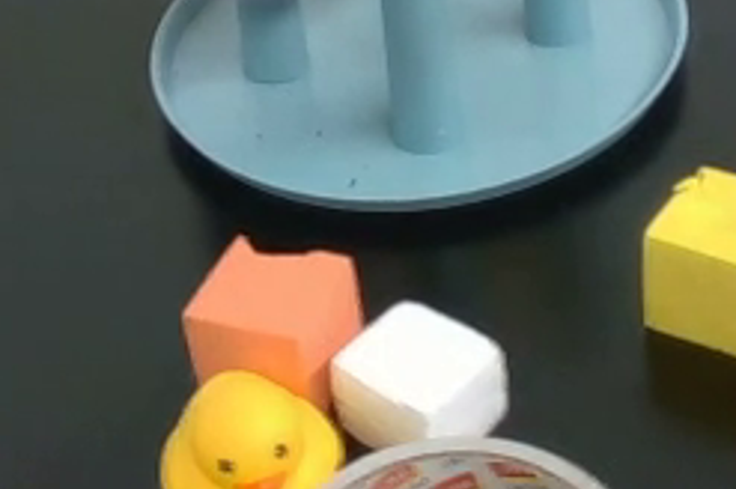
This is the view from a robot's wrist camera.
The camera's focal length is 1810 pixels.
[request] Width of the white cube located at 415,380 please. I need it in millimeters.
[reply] 48 mm
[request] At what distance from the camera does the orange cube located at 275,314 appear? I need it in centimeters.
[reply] 49.9 cm
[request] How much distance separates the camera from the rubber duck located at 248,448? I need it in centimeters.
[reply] 46.7 cm
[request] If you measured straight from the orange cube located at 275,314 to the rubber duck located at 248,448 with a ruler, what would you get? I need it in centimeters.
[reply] 4.6 cm
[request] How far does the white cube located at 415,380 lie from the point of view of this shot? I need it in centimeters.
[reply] 48.3 cm
